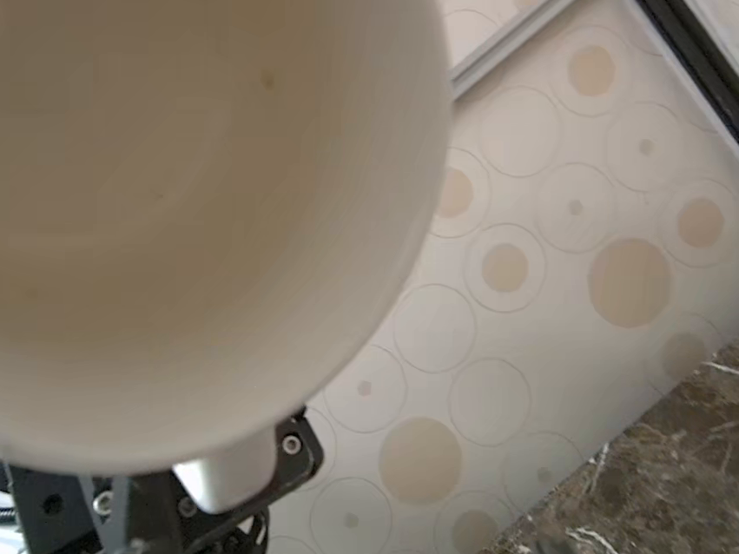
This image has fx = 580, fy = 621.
Q: Work out how far the surface at (545,517) is from the camera's viewpoint. Measure in inches.
A: 26.3 inches
Q: Estimate the camera's range to the surface at (566,221). Measure in inches.
A: 28.9 inches
Q: the depth at the surface at (392,525)? Measure in inches.
A: 29.8 inches
Q: At what distance from the camera does the surface at (581,76) appear? Measure in inches.
A: 28.3 inches
Q: Please tell me the depth of the surface at (728,95) as seen from the camera. Measure in inches.
A: 27.7 inches
Q: what depth is the surface at (673,84) at
Measure in inches.
A: 28.6 inches
Q: distance from camera to the surface at (675,294)? Measure in inches.
A: 29.6 inches
